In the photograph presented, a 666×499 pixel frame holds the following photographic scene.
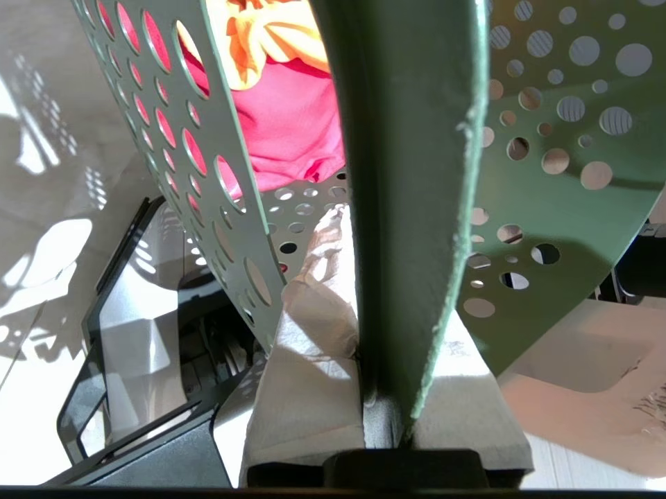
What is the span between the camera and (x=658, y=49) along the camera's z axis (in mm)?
223

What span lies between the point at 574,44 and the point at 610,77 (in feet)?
0.083

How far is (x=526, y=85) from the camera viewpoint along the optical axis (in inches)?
10.34

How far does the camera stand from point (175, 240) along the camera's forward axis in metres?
0.511

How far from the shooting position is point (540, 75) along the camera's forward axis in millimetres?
255

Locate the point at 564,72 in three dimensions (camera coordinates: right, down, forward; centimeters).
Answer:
(12.5, -9.6, 24.7)

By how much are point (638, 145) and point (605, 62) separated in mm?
46

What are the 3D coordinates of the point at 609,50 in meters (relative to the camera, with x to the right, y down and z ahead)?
(0.140, -0.101, 0.233)

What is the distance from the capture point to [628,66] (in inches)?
9.10

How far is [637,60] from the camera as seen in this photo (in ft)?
0.749

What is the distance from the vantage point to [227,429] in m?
0.320

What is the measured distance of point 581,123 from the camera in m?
0.251

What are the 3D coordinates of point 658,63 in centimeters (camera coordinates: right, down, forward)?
(15.9, -9.1, 22.5)

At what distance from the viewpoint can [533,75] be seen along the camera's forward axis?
25.8 cm
